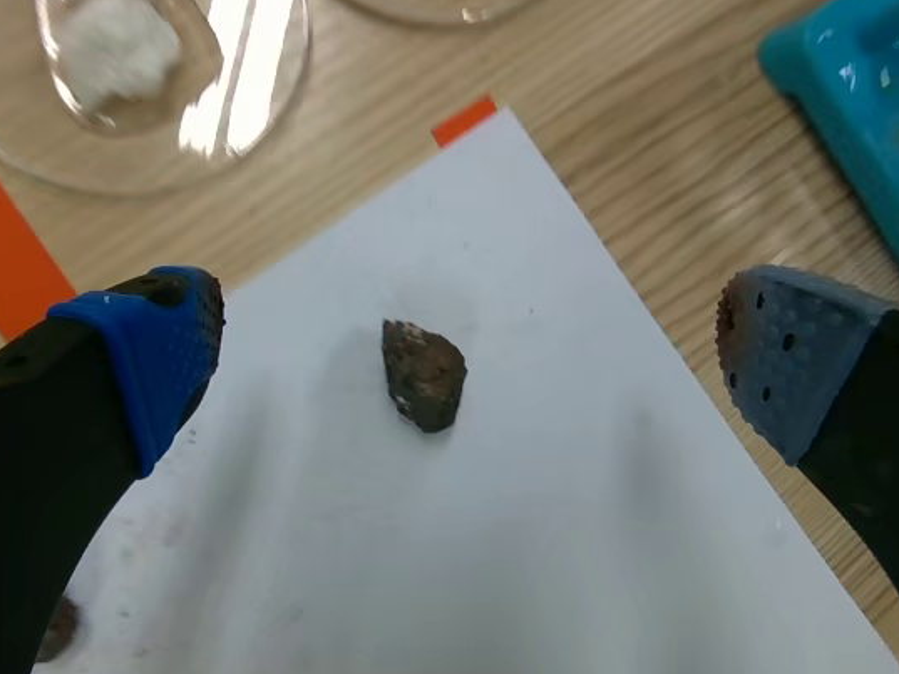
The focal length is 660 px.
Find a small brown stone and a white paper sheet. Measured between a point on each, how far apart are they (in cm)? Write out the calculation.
Small brown stone: at (426, 373), depth ≈ 14.9 cm
White paper sheet: at (544, 559), depth ≈ 16.9 cm
Difference in the image plane ≈ 5.9 cm
Depth difference = 16.9 - 14.9 = 2.0 cm
Total distance = √(difference in the image plane² + depth difference²) = √(5.9² + 2.0²) = 6.2 cm
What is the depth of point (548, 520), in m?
0.170
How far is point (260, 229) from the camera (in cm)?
16.7
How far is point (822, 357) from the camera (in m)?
0.087
